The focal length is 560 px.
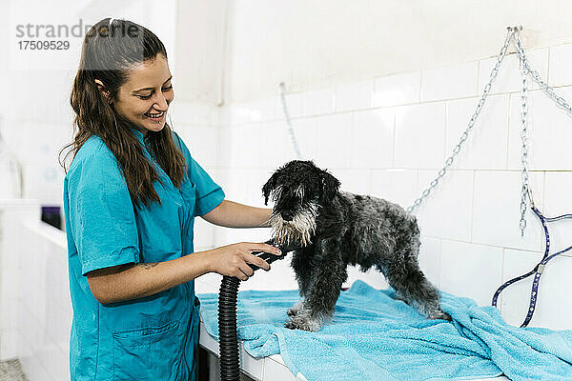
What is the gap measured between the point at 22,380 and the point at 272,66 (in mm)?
1909

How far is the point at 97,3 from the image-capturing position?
240cm

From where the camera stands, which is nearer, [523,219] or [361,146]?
[523,219]

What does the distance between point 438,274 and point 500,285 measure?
0.19 metres

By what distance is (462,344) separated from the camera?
1.05m

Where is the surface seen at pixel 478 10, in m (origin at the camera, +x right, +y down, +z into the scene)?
(0.49, -0.46, 1.42)

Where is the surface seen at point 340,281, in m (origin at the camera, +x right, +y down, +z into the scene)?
(0.11, 0.19, 1.13)

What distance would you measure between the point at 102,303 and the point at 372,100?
3.42 ft

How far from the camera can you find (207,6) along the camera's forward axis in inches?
100

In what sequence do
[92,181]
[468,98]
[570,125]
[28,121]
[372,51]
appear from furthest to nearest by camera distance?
[28,121]
[372,51]
[468,98]
[570,125]
[92,181]

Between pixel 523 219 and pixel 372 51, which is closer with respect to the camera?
pixel 523 219

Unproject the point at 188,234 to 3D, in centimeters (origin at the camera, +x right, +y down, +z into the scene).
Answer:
(-21, 10, 119)

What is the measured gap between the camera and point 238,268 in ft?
3.32

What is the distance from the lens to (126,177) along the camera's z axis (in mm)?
1019

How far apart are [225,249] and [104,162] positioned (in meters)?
0.27

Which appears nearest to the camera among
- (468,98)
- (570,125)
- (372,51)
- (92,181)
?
(92,181)

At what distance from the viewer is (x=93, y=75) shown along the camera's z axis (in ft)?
3.45

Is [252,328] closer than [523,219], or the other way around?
[252,328]

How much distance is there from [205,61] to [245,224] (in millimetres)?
1426

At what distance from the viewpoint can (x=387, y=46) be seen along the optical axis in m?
1.68

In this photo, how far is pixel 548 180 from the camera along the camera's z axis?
126cm

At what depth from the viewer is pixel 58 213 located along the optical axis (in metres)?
2.94

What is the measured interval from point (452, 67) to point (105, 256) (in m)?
1.01
